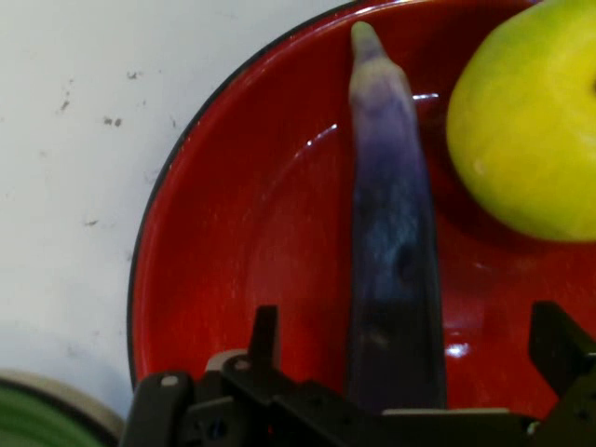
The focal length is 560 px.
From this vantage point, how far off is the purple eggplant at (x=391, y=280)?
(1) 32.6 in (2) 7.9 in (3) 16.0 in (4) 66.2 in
2

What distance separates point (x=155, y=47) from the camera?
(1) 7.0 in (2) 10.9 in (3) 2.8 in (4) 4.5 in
2

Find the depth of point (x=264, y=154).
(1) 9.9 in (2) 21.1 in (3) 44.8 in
1

